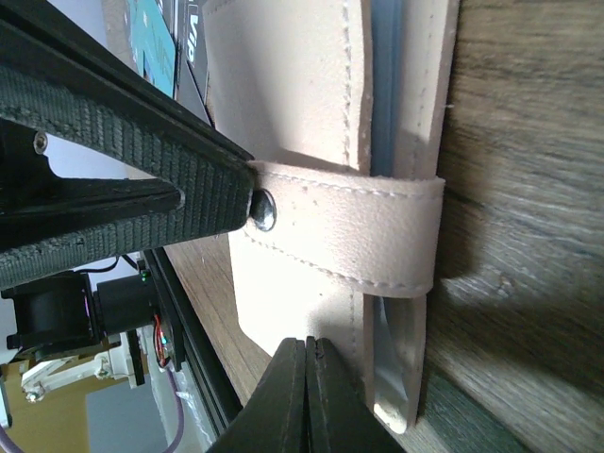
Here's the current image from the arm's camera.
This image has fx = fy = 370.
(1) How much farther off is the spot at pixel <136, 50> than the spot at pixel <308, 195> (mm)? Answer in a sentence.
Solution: Measured from the camera, the spot at pixel <136, 50> sits behind the spot at pixel <308, 195> by 246 mm.
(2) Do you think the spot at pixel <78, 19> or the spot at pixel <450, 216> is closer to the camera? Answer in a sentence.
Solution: Weighing the spot at pixel <78, 19> against the spot at pixel <450, 216> for camera distance, the nearer is the spot at pixel <450, 216>.
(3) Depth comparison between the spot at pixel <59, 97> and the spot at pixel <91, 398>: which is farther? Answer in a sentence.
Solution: Of the spot at pixel <59, 97> and the spot at pixel <91, 398>, the camera is farther from the spot at pixel <91, 398>.
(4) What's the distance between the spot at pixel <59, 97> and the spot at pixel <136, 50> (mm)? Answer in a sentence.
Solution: The vector from the spot at pixel <59, 97> to the spot at pixel <136, 50> has a length of 305 mm.
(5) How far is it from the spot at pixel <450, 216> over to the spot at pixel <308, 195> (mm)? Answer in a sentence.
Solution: The straight-line distance between the spot at pixel <450, 216> and the spot at pixel <308, 195> is 27 mm.
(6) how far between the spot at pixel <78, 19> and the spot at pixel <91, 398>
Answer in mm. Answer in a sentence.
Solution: Measured point to point, the spot at pixel <78, 19> and the spot at pixel <91, 398> are 4212 mm apart.
